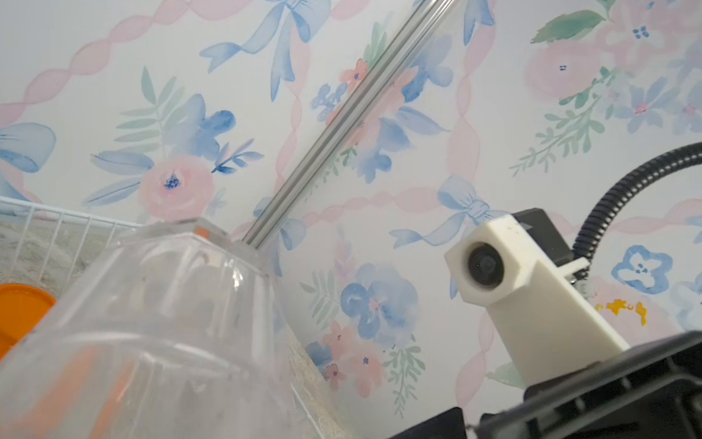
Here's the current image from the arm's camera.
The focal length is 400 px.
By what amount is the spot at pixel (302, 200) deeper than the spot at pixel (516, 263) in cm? 65.7 centimeters
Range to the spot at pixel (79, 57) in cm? 41.9 centimeters
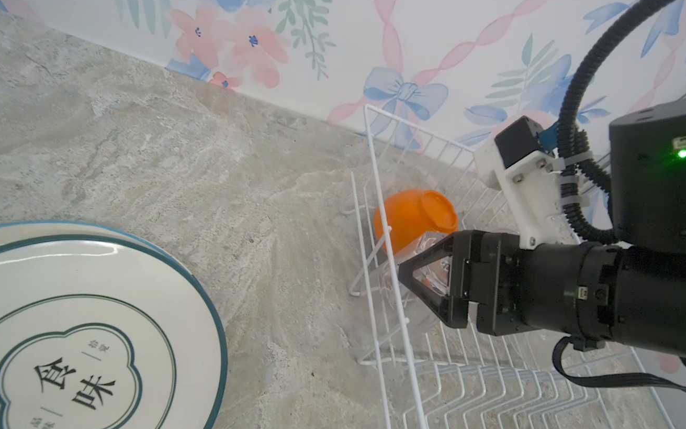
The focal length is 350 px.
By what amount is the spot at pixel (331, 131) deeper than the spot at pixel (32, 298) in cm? 33.2 centimeters
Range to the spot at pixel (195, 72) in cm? 49.9 centimeters
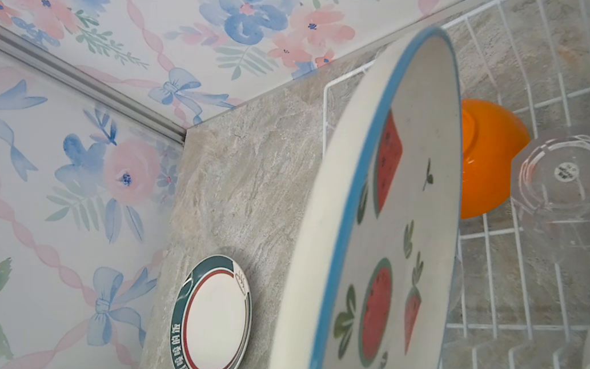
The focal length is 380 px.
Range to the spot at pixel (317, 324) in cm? 7.1 centimeters
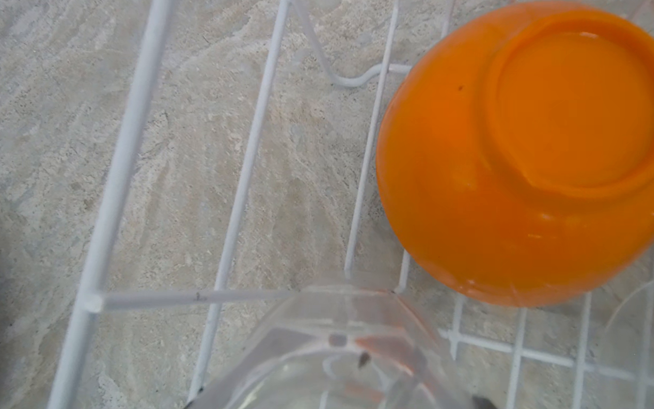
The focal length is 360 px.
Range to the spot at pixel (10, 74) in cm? 23.2 centimeters
